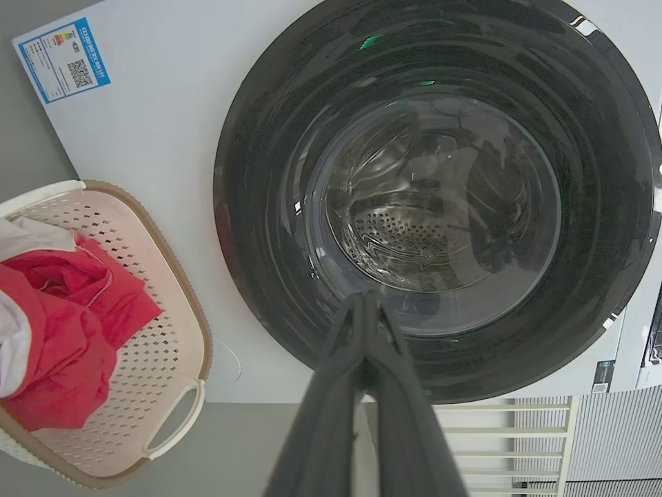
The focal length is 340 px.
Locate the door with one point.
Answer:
(265,179)

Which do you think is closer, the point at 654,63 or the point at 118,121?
the point at 654,63

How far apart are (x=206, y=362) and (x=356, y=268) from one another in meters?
0.233

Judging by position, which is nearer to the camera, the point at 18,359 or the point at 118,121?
the point at 18,359

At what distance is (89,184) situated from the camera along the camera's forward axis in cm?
35.3

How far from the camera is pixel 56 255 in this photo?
1.169 feet

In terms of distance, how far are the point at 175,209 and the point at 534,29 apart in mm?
422

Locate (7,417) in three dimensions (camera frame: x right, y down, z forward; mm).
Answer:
(-241, 126, 269)

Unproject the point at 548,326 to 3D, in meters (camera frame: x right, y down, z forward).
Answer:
(0.246, 0.090, 0.355)

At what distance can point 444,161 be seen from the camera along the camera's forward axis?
36.7cm

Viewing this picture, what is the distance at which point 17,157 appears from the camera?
1.334ft

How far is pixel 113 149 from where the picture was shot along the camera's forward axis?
0.421 m

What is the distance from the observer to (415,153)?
14.66 inches

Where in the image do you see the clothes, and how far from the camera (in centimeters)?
(58, 331), 29.4 centimeters

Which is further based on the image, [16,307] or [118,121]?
[118,121]

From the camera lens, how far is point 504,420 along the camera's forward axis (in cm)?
126.3

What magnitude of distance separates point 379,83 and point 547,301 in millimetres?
295

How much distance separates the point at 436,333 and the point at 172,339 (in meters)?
0.353

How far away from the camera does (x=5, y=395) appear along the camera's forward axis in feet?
0.860
